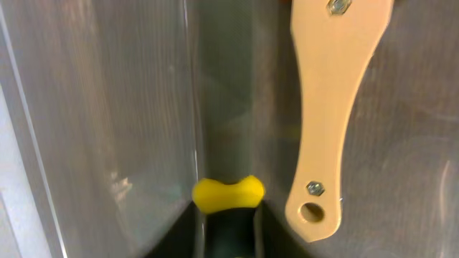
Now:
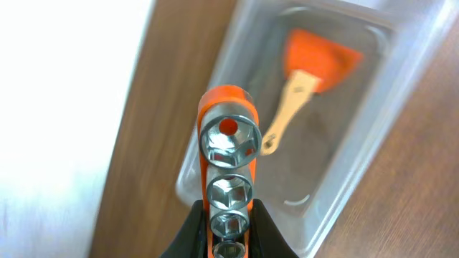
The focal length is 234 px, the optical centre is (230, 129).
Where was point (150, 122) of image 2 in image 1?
[72, 197]
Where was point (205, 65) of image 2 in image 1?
[96, 56]
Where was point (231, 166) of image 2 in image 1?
moved
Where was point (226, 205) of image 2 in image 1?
moved
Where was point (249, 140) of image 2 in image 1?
moved
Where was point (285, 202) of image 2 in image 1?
out of view
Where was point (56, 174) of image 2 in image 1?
out of view
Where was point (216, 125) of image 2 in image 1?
moved
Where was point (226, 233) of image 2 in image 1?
moved
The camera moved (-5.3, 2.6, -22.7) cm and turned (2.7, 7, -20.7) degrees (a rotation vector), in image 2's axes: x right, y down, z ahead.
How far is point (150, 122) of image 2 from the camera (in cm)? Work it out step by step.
Same point in image 1: (72, 197)
Lens distortion: small
Corrected for the turn = (72, 197) rotated by (-2.7, -7, 20.7) degrees = (7, 144)
Parallax in x = 7 - 150 = -143 px
Pixels from centre = 7 - 230 = -223 px
Depth = (focal length × move right - pixels from centre × move ahead) / parallax = (234 × (-5.3) - (-223) × (-22.7)) / (-143) = (-1240.2 - 5062.1) / (-143) = -6302.3 / (-143) = 44.1 cm
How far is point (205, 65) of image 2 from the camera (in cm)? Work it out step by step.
Same point in image 1: (96, 56)
Lens distortion: small
Corrected for the turn = (96, 56) rotated by (-2.7, -7, 20.7) degrees = (94, 13)
Parallax in x = 94 - 205 = -111 px
Pixels from centre = 94 - 230 = -136 px
Depth = (focal length × move right - pixels from centre × move ahead) / parallax = (234 × (-5.3) - (-136) × (-22.7)) / (-111) = (-1240.2 - 3087.2) / (-111) = -4327.4 / (-111) = 39.0 cm
